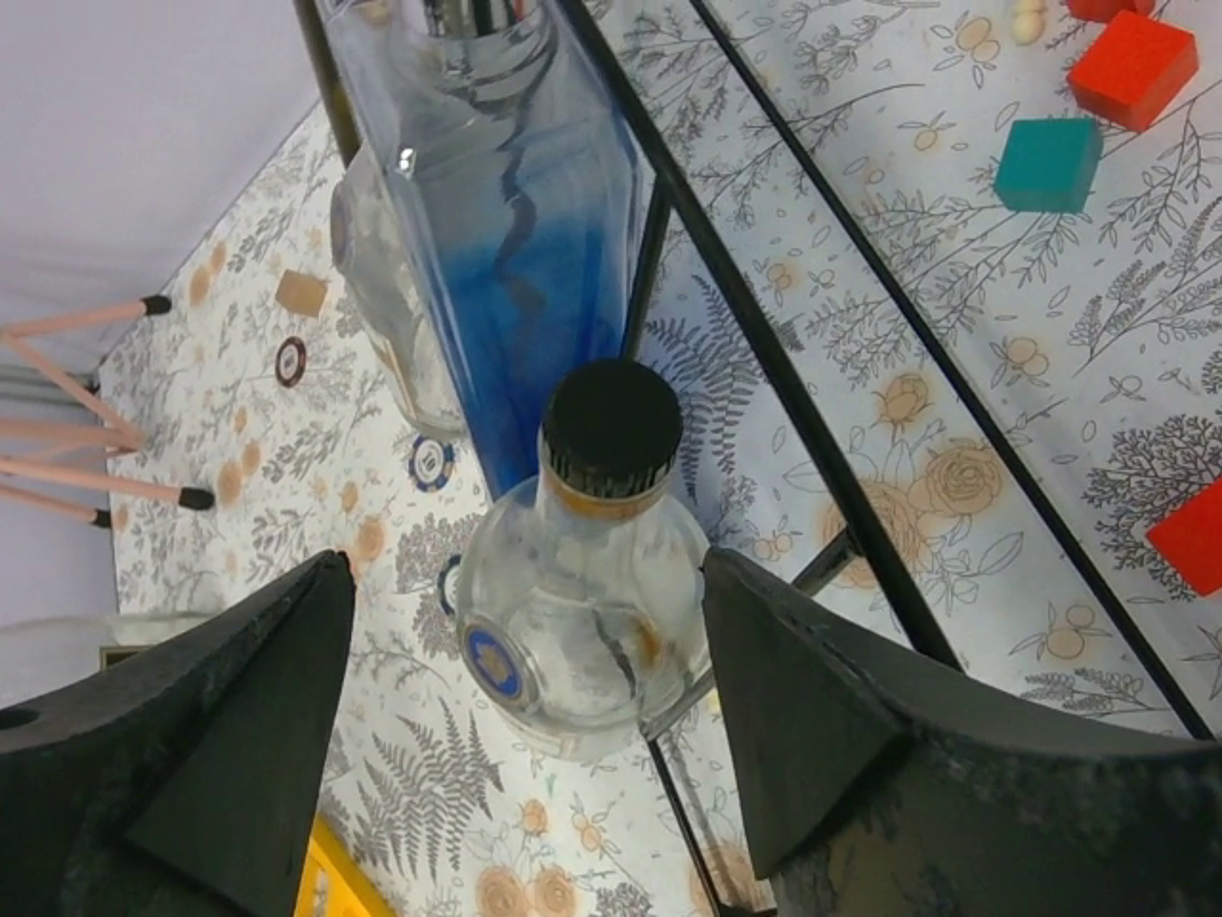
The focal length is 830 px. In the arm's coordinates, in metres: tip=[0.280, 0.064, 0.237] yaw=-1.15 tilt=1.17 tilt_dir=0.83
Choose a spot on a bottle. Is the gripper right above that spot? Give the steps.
Bottle: pixel (575, 574)
Where the gripper would land: (939, 571)
Error right in the picture ≈ -0.039 m
Error up in the picture ≈ -0.001 m
Picture right, in the arm's axes = (cos(yaw), sin(yaw)) = (cos(-1.15), sin(-1.15)) = (0.408, -0.913)
Picture up, in the arm's axes = (-sin(yaw), cos(yaw)) = (0.913, 0.408)
Move = error right × picture right + error up × picture up = -0.039 × (0.408, -0.913) + (-0.001) × (0.913, 0.408) = (-0.017, 0.035) m
Target = tip + move = (0.280, 0.064) + (-0.017, 0.035) = (0.263, 0.099) m
Length of the move = √((-0.017)² + 0.035²) = 0.039 m
Lined up (within 0.02 m)? 0.039 ≥ 0.02, so no
